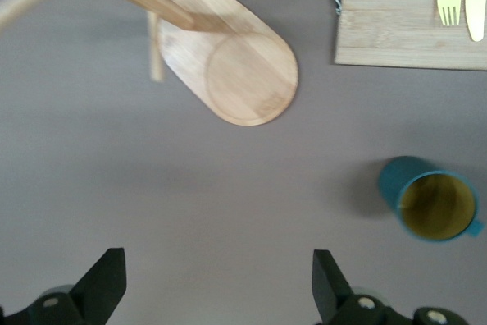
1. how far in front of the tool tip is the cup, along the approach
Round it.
Approximately 10in.
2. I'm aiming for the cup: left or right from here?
Right.
